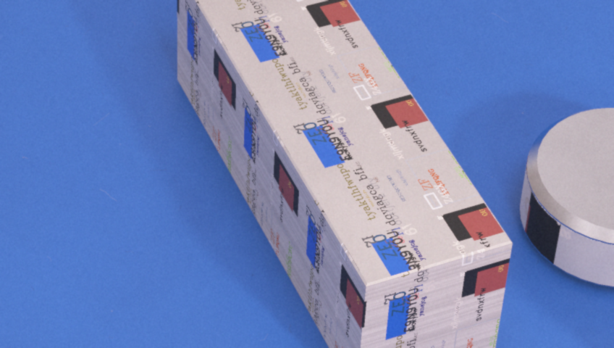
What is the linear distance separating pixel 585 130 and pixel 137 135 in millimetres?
205

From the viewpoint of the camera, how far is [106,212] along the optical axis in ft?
2.974

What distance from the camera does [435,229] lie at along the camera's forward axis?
2.666ft

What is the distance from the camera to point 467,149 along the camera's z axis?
944 millimetres

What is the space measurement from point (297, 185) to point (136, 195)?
0.105m

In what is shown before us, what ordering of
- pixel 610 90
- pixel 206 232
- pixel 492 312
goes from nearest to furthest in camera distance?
1. pixel 492 312
2. pixel 206 232
3. pixel 610 90

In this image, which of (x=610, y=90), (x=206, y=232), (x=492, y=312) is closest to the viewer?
(x=492, y=312)

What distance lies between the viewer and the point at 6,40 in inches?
38.78

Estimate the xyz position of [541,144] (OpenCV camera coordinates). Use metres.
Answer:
(0.103, -0.013, 0.898)

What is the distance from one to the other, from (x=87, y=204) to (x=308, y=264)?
0.116 metres

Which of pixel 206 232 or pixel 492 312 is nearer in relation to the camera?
pixel 492 312

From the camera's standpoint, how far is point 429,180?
2.730ft

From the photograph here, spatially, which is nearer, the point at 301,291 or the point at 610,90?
the point at 301,291

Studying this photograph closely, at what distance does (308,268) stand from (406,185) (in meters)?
0.058

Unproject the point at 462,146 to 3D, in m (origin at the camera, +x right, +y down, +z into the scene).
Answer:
(0.072, -0.013, 0.946)

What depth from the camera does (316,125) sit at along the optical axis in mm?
852

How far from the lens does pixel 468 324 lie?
2.742ft

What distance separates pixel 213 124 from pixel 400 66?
0.347 feet

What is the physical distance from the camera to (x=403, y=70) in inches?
38.63

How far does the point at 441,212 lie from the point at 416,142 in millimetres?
41

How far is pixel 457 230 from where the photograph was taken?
81.3 centimetres

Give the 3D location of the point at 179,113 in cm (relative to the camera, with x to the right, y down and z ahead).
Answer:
(-6.0, -2.8, 95.3)
